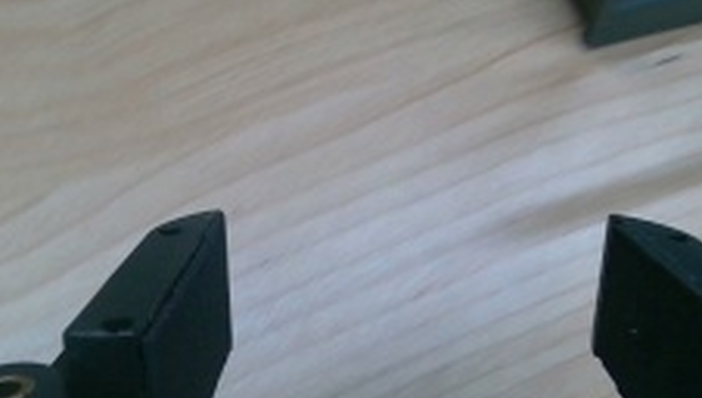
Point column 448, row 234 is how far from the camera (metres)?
Its depth is about 0.146 metres.
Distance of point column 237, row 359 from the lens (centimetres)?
13.0 centimetres.
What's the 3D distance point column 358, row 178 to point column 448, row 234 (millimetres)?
24 millimetres or so.
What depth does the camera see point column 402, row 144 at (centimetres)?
That's 15.8 centimetres.
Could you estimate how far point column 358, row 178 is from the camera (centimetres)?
Somewhere near 15.3 centimetres.
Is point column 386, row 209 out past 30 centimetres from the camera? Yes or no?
No
